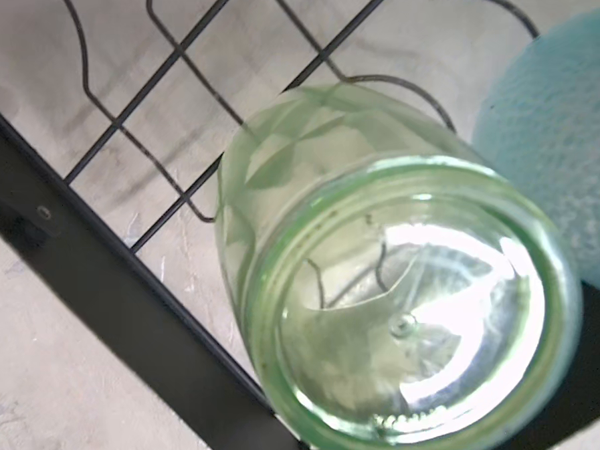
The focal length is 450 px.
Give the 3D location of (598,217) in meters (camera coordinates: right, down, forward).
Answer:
(0.067, -0.002, 0.123)

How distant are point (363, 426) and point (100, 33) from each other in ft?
0.516

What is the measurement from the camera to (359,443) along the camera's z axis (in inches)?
3.86

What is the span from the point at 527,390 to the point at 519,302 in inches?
0.70

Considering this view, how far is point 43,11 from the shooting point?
0.527ft

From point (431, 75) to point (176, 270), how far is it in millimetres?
129

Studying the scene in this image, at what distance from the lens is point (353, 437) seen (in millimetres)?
98

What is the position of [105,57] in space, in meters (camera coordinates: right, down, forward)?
(-0.078, -0.063, 0.167)

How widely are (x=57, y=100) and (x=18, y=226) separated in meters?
0.071

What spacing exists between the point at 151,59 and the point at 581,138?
13.7 cm

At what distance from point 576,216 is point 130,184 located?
6.05 inches

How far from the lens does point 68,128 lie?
17.7 cm

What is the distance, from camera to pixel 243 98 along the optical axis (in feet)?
0.576

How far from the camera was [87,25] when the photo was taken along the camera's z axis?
163 mm

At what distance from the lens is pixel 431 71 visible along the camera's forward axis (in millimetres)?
178

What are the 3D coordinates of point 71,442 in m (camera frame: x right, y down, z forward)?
(-0.127, 0.113, 0.227)

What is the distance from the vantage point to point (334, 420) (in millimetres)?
96

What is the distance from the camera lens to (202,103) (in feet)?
0.577
